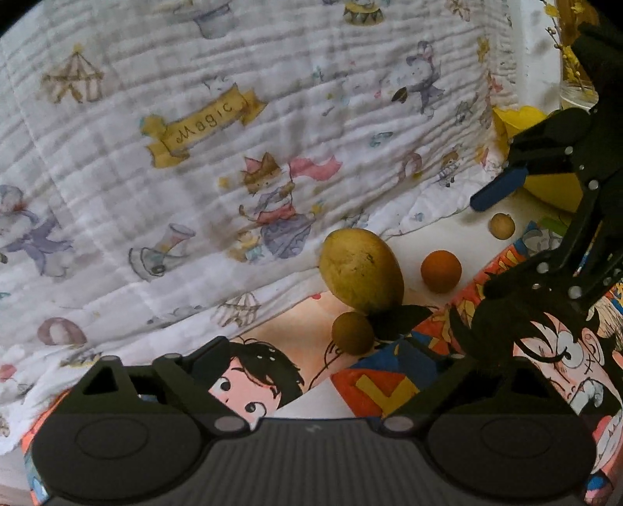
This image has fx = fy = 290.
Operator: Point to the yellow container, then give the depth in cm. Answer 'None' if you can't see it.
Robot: column 553, row 187, 24.2 centimetres
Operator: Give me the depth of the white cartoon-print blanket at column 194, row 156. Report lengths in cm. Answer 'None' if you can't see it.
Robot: about 14.2 centimetres
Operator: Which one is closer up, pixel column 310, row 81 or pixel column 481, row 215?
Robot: pixel column 310, row 81
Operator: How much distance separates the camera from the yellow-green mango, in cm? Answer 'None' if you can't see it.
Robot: about 18.8 centimetres
